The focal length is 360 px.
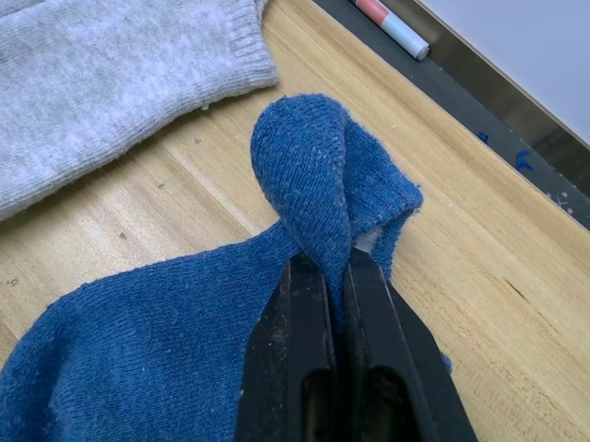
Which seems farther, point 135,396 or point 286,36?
point 286,36

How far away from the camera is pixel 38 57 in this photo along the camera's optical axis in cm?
14.0

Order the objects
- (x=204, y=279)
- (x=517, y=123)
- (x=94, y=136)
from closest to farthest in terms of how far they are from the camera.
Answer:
(x=204, y=279) < (x=94, y=136) < (x=517, y=123)

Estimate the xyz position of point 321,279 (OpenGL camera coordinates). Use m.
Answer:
(0.006, -0.013, -0.077)

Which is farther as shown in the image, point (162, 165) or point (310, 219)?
point (162, 165)

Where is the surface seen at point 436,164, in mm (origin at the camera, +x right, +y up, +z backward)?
(62, 24, -157)

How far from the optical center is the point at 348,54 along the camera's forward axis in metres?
0.165

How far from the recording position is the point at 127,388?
0.090m

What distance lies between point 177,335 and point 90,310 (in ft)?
0.083

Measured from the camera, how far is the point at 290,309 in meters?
0.069

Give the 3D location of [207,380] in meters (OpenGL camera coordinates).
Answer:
(-0.023, -0.042, -0.094)

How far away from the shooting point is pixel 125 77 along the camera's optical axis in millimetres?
143

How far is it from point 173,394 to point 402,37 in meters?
1.042

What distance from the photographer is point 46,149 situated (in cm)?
12.9

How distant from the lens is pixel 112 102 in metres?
0.139

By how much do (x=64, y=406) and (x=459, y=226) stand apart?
146 millimetres

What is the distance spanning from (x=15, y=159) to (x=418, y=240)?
0.496 feet

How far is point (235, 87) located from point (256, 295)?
0.295ft

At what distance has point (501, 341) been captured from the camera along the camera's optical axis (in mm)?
134

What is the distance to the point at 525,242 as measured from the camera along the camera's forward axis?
150 mm

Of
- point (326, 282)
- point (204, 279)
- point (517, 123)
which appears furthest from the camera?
point (517, 123)

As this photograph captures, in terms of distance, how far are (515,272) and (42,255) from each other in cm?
17.8
